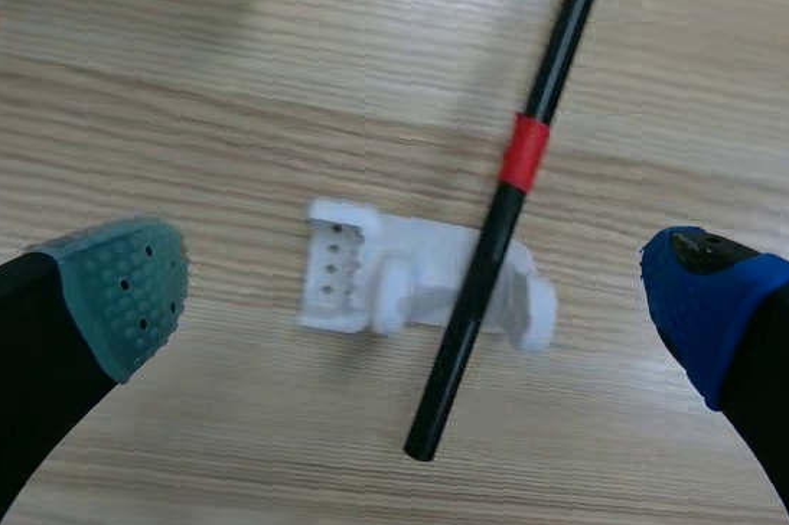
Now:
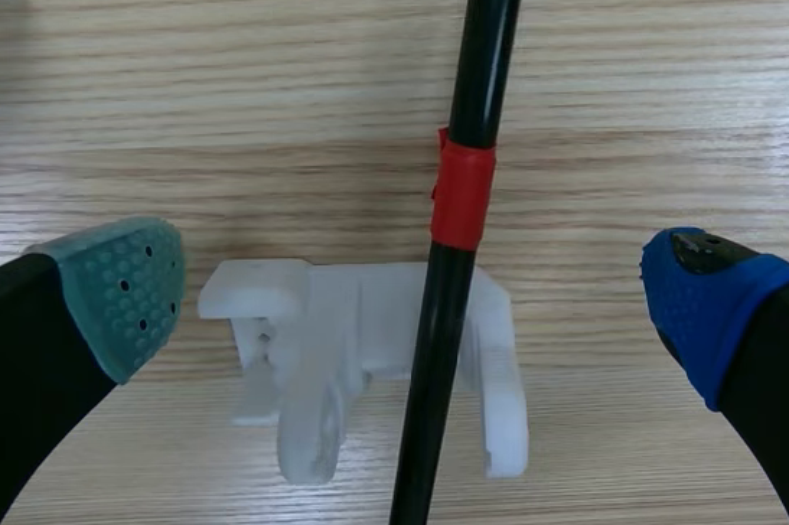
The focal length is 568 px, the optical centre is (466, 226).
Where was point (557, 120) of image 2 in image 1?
[581, 140]
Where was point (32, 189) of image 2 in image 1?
[196, 115]
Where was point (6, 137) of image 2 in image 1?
[196, 74]
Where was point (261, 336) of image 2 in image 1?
[330, 268]
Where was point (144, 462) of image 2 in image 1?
[173, 385]
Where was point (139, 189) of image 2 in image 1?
[276, 131]
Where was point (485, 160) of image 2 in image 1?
[543, 133]
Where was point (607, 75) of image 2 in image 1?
[617, 117]
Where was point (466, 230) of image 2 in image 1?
[524, 176]
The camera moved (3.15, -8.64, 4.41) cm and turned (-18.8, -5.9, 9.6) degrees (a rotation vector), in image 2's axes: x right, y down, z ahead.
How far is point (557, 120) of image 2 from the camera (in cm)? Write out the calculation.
In image 1: (581, 140)
Lens distortion: small
Corrected for the turn = (581, 140) rotated by (18.8, 5.9, -9.6) degrees = (626, -101)
Shift in y = -101 − 120 = -221 px
Pixels from centre = -101 − 226 = -327 px
Depth = (focal length × move down − pixels from centre × move ahead) ÷ shift = (568 × (-8.64) − (-327) × 4.41) ÷ (-221) = (-4907.52 − (-1442.07)) ÷ (-221) = -3465.45 ÷ (-221) = 15.7 cm
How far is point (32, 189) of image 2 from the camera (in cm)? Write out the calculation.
In image 1: (196, 115)
Lens distortion: too large to triangulate
Depth ≈ 16.3 cm
